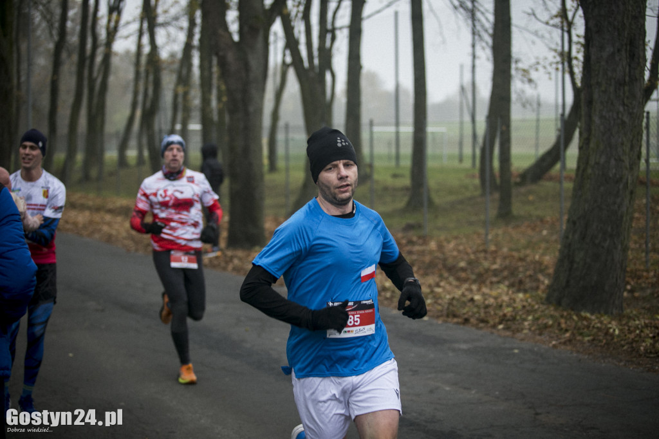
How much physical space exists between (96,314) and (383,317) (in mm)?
3922

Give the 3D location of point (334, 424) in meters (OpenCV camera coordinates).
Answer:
(0.03, 0.98, 3.27)

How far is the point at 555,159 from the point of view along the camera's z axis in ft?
64.3

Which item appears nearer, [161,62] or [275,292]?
[275,292]

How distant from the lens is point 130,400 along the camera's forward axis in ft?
19.3

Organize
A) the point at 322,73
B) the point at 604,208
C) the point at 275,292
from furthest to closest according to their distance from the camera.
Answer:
the point at 322,73, the point at 604,208, the point at 275,292

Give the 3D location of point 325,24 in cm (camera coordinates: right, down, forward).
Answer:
(-13, -613, 2142)

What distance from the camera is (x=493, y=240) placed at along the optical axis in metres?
14.7

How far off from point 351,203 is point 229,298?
7226 millimetres

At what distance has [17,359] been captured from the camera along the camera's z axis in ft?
23.7

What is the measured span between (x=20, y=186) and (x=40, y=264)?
70 cm

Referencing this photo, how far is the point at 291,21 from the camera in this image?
21.2 metres

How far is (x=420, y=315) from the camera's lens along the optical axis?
11.4 ft

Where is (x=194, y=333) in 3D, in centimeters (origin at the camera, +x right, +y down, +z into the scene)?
(-167, 140, 838)

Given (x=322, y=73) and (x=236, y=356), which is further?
(x=322, y=73)

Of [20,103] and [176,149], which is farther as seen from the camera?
[20,103]

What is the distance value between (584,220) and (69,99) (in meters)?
72.7

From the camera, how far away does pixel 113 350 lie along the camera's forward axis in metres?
7.50

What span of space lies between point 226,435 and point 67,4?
1080 inches

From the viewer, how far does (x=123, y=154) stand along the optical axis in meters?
40.6

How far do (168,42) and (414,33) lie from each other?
51.7 feet

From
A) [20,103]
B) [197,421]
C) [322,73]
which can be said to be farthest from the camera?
[20,103]

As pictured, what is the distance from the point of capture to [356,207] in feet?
11.9
